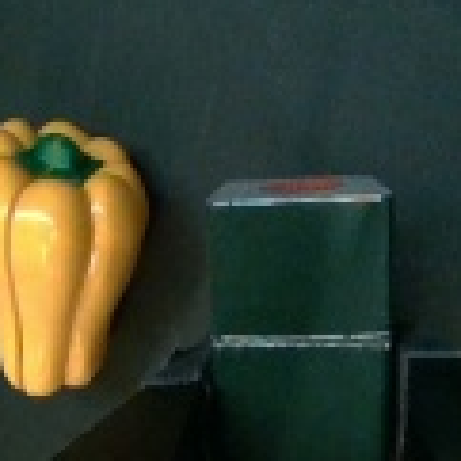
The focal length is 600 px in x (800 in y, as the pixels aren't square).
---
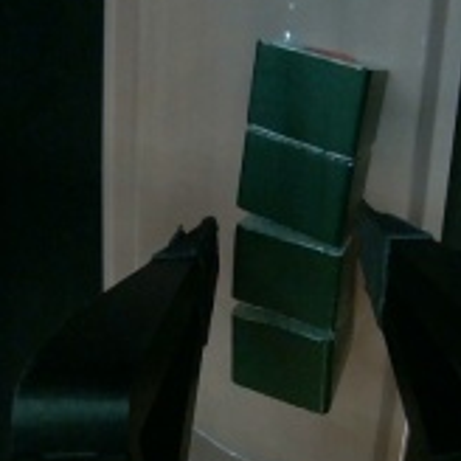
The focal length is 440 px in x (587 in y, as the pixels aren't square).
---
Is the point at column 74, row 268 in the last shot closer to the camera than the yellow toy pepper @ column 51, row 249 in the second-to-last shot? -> no
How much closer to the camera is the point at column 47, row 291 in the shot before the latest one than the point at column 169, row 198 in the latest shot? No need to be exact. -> 4 cm
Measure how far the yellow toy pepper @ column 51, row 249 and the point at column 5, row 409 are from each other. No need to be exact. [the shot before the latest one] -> ~8 cm
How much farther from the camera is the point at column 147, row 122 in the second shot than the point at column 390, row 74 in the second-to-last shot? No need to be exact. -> 4 cm
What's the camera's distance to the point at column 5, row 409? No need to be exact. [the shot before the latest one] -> ~22 cm
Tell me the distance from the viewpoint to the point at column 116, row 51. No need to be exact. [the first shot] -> ~19 cm
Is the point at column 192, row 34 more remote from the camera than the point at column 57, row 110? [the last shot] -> no
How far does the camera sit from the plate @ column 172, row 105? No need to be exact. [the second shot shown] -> ~20 cm
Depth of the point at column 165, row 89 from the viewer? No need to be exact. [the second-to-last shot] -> ~19 cm
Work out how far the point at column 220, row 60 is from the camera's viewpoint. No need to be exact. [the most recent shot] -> ~18 cm
